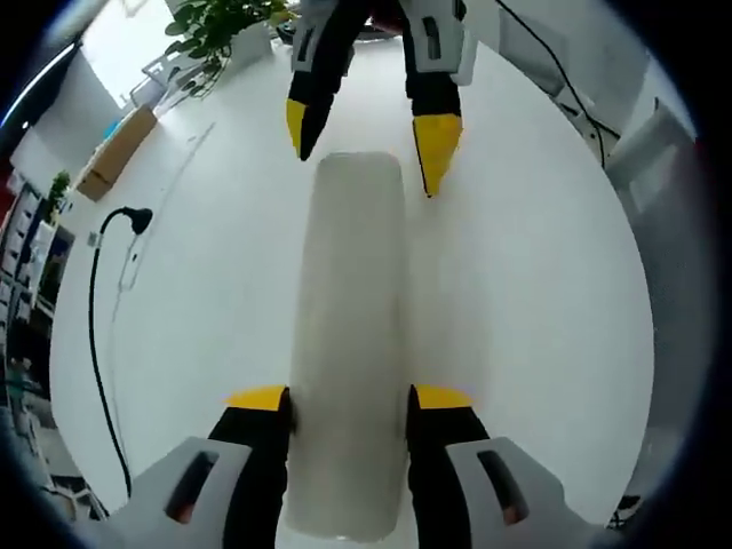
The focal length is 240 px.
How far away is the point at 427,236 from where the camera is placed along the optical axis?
0.158 m

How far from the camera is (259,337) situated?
0.149 metres

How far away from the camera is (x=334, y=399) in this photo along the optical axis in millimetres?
92

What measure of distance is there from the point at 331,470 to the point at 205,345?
13.1 cm

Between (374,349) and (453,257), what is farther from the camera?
(453,257)

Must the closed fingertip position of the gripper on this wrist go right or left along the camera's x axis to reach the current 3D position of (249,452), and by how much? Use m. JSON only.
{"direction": "left", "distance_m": 0.032}

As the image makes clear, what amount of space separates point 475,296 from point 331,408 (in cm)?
10.6

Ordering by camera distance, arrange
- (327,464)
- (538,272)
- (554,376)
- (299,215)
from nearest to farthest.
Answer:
(327,464) → (554,376) → (538,272) → (299,215)

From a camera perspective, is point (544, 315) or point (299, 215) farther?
point (299, 215)

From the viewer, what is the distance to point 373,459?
82 mm

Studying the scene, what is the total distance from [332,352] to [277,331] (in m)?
0.066

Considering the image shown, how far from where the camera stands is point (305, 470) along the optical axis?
81mm

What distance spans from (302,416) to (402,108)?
29.2 cm

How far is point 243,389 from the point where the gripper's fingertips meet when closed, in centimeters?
8.0

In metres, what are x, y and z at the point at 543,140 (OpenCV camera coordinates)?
(0.214, -0.158, 0.184)

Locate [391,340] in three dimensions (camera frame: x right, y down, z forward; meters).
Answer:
(0.014, 0.027, 0.099)

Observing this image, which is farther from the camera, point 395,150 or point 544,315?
point 395,150

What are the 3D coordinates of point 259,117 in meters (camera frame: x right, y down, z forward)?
(-0.138, -0.221, 0.262)

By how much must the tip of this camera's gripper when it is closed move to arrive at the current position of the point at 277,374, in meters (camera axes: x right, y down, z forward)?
(-0.049, 0.011, 0.014)

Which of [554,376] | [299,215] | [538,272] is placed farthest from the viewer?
[299,215]

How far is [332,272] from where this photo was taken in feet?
0.361

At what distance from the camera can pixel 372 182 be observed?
0.415ft

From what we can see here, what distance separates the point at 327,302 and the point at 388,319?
0.027 m

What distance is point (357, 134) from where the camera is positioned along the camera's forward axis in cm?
21.0

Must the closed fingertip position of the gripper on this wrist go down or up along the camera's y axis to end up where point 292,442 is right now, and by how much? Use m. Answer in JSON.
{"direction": "down", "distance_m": 0.024}

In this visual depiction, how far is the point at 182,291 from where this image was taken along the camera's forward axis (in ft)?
0.569

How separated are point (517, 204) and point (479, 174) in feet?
0.133
